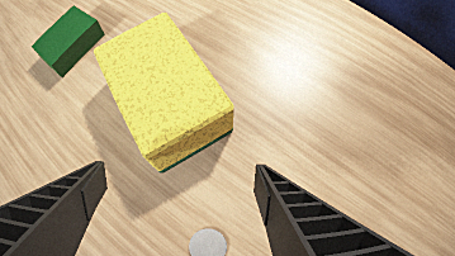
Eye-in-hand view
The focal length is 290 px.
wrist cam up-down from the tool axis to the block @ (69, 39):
up: 6 cm
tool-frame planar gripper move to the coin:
right: 1 cm, down: 6 cm
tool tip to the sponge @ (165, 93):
5 cm
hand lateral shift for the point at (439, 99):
right: 21 cm
